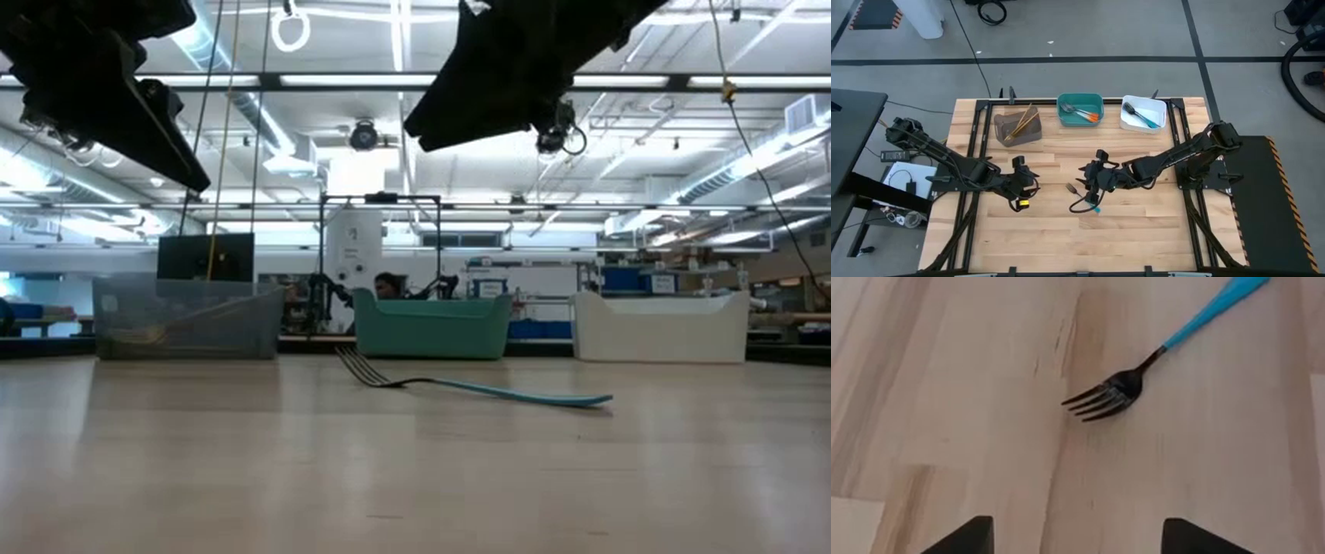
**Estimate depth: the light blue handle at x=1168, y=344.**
276 mm.

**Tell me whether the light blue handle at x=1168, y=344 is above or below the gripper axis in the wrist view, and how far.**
29 mm up.

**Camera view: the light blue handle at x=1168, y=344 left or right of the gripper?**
Right.

